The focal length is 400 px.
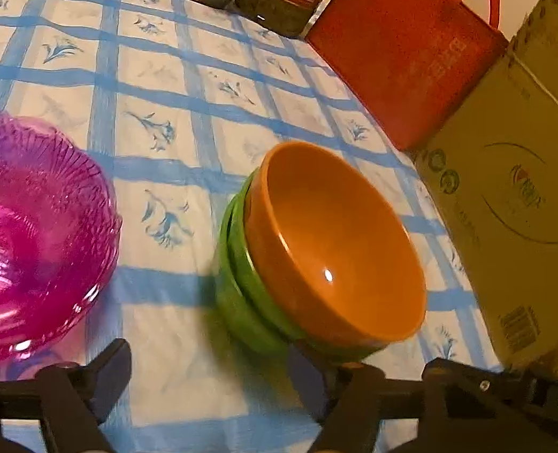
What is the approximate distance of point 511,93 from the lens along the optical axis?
20.56 inches

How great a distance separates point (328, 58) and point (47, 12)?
53.5 centimetres

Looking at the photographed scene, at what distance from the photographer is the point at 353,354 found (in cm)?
23.2

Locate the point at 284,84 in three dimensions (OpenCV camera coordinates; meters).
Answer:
(0.013, -0.221, 0.598)

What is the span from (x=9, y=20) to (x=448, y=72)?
658 mm

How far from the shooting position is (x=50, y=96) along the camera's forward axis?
1.113 feet

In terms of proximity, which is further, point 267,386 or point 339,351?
point 267,386

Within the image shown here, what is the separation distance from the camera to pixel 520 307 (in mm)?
481

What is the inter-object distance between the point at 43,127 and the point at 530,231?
0.584 metres

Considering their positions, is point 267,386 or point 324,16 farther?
point 324,16

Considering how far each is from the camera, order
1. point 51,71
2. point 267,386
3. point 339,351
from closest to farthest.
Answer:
point 339,351
point 267,386
point 51,71

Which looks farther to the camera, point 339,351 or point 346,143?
point 346,143

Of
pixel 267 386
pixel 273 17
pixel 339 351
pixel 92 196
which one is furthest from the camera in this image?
pixel 273 17

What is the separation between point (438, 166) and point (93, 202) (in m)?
0.578

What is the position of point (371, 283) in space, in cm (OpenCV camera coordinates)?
(7.5, 4.4, 31.3)

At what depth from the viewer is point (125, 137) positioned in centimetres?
35.9

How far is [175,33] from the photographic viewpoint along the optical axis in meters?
0.536

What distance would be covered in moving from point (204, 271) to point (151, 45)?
0.345 metres

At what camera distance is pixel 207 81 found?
0.496 metres

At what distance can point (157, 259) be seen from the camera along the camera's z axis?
0.304 metres

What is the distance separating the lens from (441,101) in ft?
2.029

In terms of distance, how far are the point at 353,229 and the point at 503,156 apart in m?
0.372

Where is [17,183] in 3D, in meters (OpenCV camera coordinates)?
(-0.192, -0.035, 0.250)
